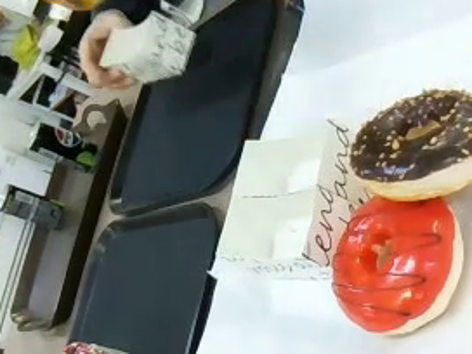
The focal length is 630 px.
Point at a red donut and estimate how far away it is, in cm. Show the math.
Location: (401, 252)
Edge pixels: (398, 202), (398, 334)
Size in the image = 334 − 202 = 132 px
Real size ≈ 7.9 cm
Depth = focal length × real size ÷ size in the image = 630 × 7.9 ÷ 132 = 37.7 cm
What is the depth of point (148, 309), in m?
0.69
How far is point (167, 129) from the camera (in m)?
0.83
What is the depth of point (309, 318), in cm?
43.2
